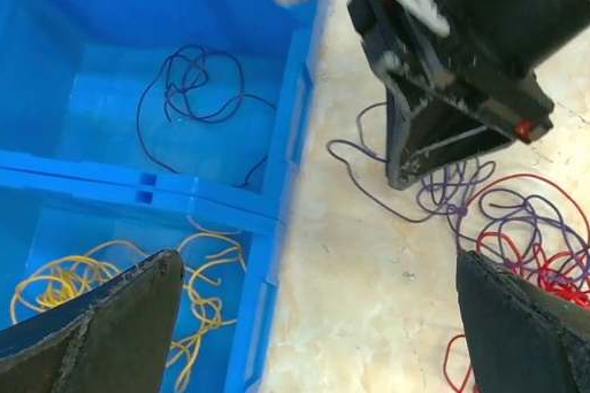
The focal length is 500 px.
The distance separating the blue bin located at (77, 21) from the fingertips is 0.371 m.
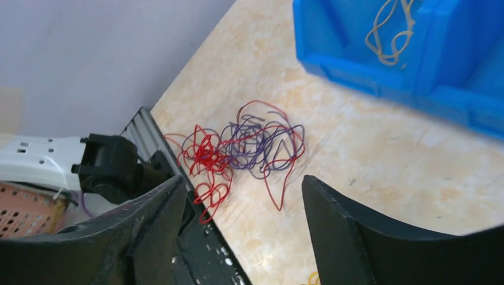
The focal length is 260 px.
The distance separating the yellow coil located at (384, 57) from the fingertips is 0.268 m.
